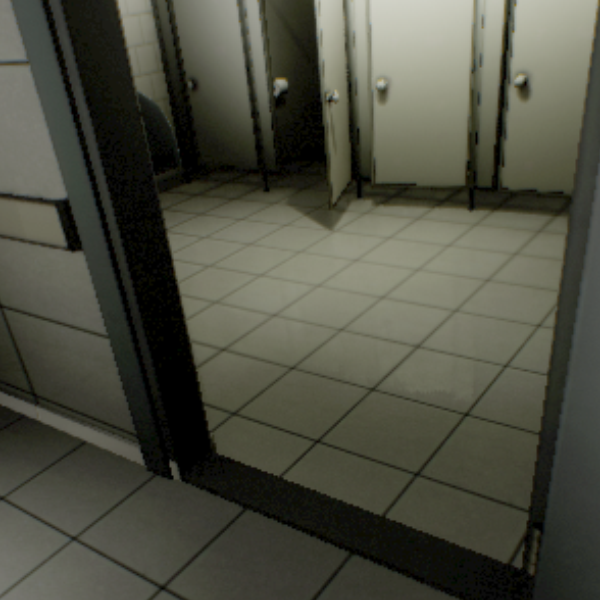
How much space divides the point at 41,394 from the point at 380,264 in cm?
256

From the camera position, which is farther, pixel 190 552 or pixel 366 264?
pixel 366 264

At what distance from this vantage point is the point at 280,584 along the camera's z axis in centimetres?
215

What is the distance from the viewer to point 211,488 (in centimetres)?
263

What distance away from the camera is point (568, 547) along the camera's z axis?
1.56 metres

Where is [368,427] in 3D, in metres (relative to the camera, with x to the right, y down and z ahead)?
(0.32, 0.61, 2.98)

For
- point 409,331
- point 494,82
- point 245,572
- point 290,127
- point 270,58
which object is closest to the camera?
point 245,572

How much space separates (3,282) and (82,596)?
147 cm

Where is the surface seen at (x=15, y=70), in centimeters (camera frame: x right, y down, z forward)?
(-93, -72, 232)

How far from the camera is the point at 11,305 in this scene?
9.86 ft

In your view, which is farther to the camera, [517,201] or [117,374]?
[517,201]

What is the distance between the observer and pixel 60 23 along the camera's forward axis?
2087 mm

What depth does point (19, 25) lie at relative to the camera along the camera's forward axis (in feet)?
7.09

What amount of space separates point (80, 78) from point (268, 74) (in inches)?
176

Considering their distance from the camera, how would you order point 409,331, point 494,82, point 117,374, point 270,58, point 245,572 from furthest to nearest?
point 270,58 → point 494,82 → point 409,331 → point 117,374 → point 245,572

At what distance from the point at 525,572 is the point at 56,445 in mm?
2247

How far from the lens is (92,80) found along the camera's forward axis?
2163 millimetres

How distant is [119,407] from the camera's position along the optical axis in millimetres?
2823

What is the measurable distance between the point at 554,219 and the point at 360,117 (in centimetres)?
186

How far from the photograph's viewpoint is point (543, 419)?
1613mm

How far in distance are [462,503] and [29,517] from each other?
179 centimetres

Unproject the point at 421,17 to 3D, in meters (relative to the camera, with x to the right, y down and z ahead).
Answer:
(0.90, -2.01, 5.34)
